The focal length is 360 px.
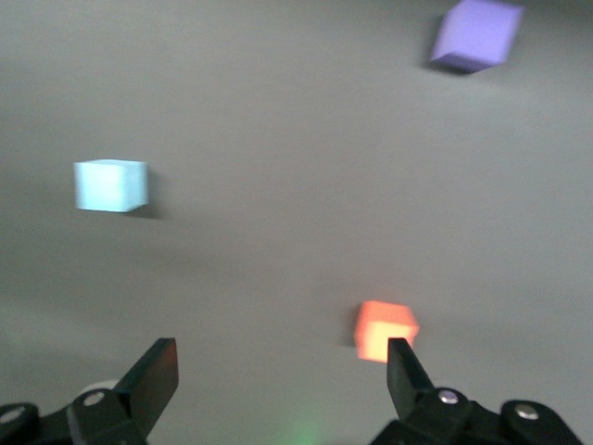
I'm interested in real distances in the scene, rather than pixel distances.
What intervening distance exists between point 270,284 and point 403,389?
1.439 ft

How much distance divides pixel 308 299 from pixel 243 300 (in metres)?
0.10

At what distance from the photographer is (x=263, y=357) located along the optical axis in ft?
1.93

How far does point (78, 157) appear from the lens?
20.35 inches

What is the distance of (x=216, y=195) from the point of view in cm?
52.3

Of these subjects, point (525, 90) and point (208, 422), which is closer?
point (525, 90)

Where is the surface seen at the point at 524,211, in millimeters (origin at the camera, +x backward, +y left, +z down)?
(-514, -326, -17)

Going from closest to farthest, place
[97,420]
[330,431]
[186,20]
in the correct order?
[97,420], [186,20], [330,431]

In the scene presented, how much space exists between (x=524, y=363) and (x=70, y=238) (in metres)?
0.75

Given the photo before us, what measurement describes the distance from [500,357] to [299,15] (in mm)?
594

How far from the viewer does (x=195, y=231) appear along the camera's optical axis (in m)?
0.54

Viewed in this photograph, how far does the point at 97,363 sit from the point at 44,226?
0.801ft

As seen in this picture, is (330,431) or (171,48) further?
(330,431)

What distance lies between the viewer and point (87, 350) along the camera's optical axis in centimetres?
59.5

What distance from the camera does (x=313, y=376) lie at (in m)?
0.59

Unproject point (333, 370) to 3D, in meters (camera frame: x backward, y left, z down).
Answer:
(-0.589, -0.056, 0.241)

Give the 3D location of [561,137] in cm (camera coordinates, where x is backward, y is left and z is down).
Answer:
(-48.7, -36.1, -11.8)

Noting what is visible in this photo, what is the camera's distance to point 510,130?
487mm

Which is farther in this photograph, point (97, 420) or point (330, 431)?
point (330, 431)

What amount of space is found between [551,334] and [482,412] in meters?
0.58

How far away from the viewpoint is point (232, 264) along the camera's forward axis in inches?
21.60

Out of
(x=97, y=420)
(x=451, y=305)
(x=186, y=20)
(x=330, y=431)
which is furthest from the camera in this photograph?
(x=330, y=431)

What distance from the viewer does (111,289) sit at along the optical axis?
0.57m
